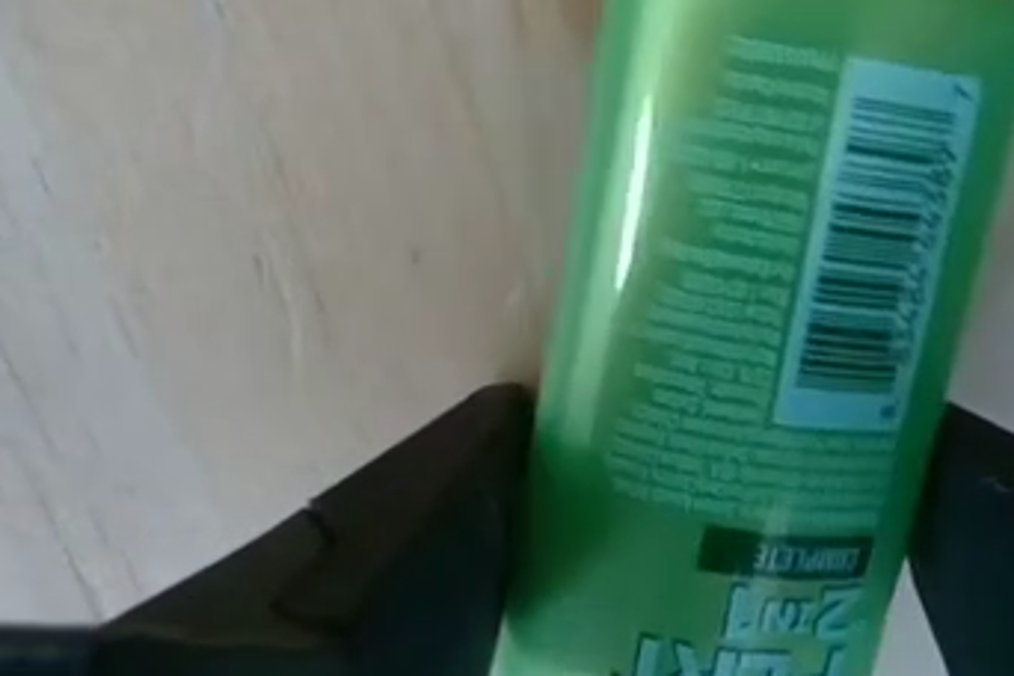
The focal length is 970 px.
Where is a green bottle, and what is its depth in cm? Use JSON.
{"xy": [810, 69], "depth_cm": 7.7}
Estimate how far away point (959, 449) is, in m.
0.089
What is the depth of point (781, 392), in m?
0.083
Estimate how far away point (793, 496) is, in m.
0.085
